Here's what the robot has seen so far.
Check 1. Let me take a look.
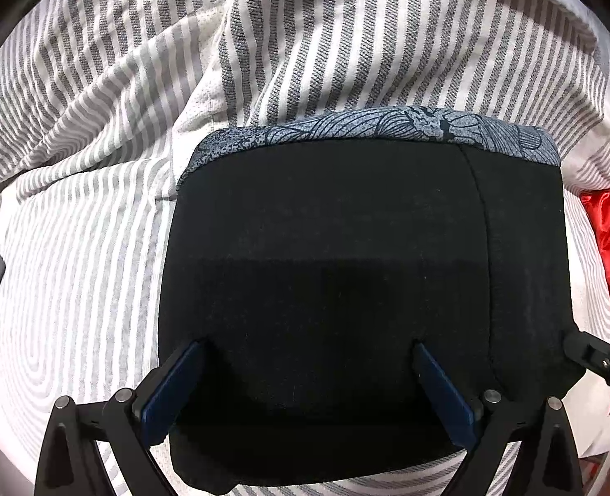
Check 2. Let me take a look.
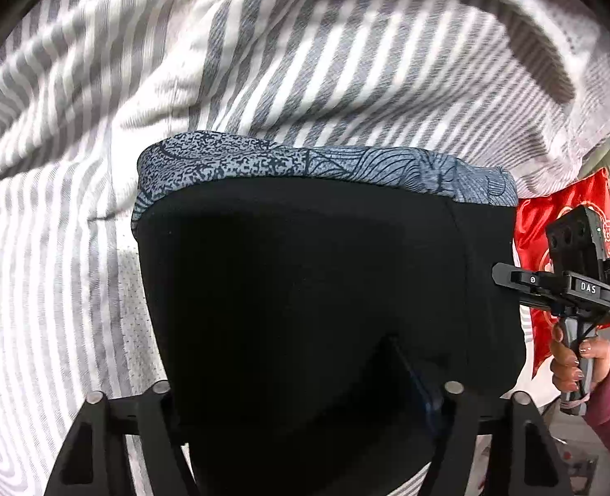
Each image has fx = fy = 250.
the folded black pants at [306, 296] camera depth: 4 inches
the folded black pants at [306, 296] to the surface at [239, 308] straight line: 1 inch
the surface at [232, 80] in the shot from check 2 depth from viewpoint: 5 inches
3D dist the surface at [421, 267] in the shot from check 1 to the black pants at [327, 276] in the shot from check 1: 2 inches
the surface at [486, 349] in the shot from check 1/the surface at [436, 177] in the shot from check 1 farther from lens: the surface at [436, 177] in the shot from check 1
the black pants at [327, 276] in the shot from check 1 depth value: 5 inches
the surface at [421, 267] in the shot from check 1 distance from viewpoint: 4 inches
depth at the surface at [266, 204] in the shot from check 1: 5 inches
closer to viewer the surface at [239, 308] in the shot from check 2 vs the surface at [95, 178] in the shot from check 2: the surface at [239, 308] in the shot from check 2
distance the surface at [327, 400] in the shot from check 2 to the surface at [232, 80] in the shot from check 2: 8 inches
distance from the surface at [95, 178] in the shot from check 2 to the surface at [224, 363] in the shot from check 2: 5 inches
